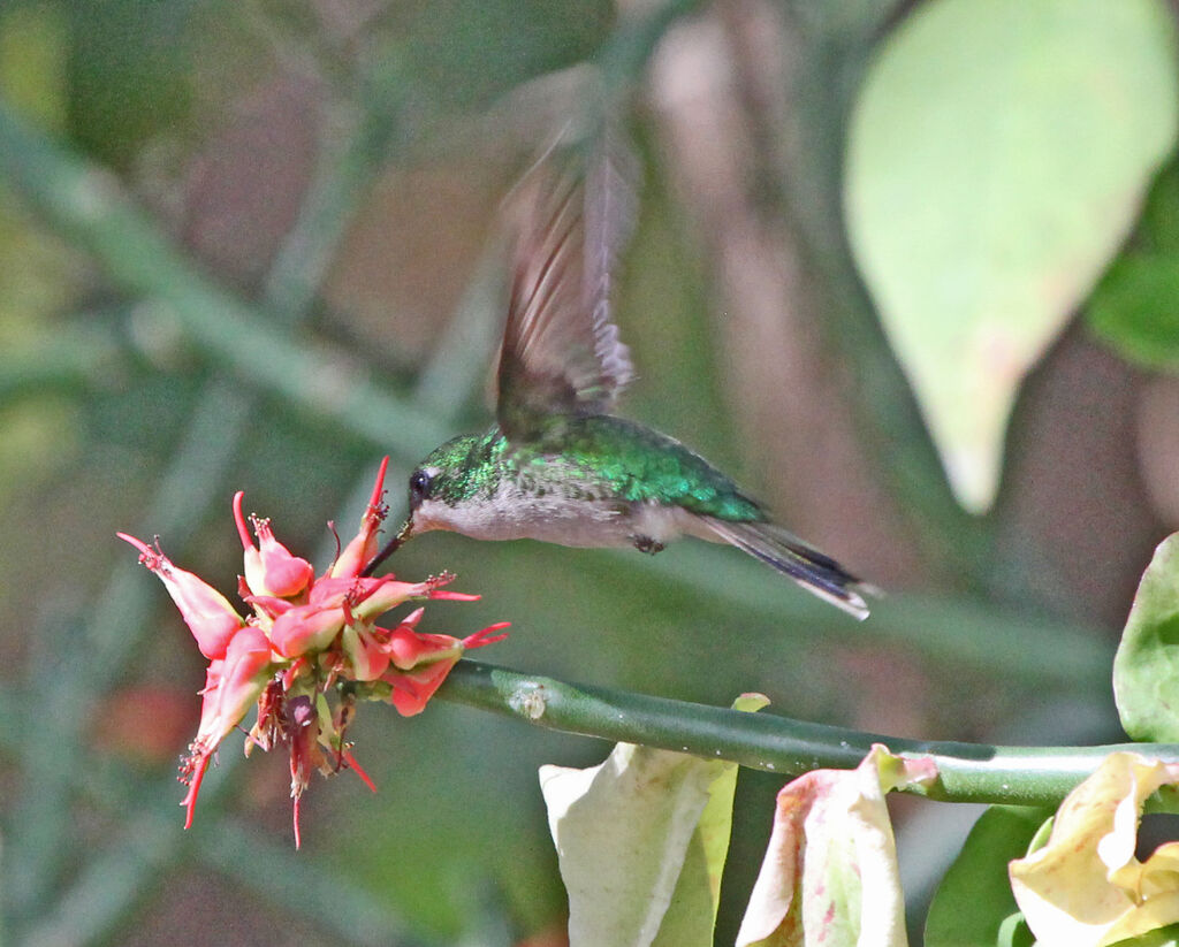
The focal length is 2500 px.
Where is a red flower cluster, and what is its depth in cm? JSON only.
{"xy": [306, 648], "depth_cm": 36.0}
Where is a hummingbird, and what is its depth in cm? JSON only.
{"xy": [575, 405], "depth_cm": 47.8}
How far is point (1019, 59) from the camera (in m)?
0.412
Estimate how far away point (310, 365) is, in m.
0.629
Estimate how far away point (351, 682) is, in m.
0.363
